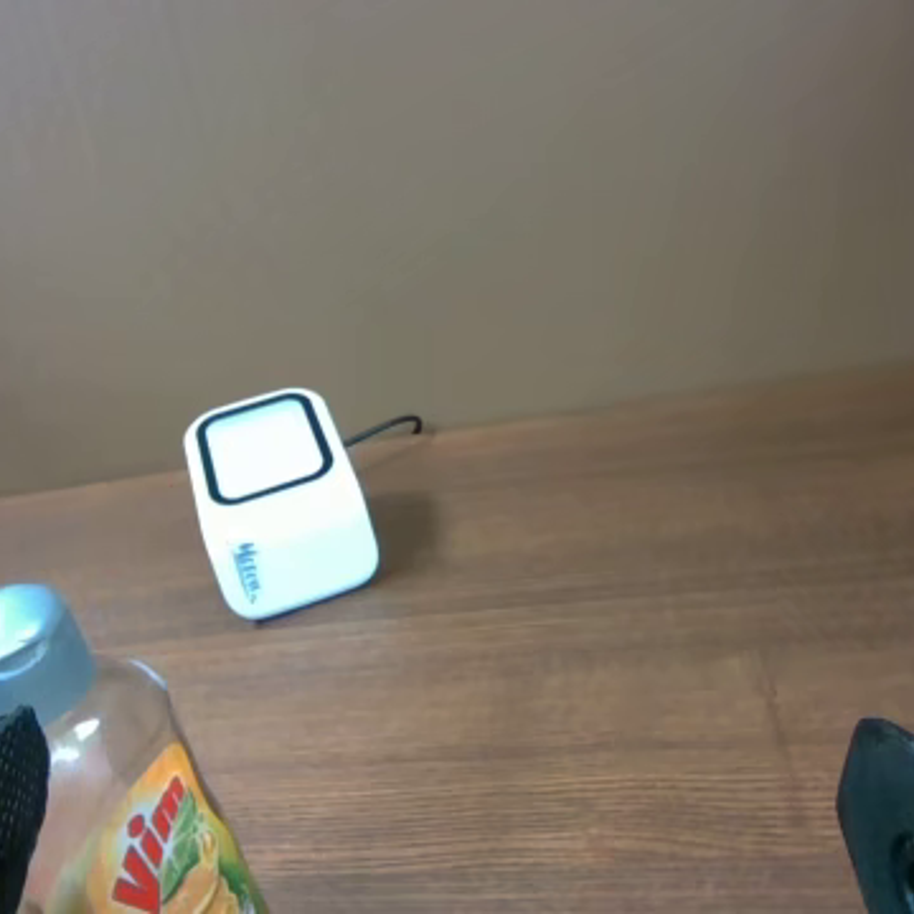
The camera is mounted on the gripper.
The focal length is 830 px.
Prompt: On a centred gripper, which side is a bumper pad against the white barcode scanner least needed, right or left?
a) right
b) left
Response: a

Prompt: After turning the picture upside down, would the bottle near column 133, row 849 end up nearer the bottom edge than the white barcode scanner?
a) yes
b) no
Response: b

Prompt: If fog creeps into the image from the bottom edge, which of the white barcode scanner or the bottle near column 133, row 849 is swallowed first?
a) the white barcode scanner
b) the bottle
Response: b

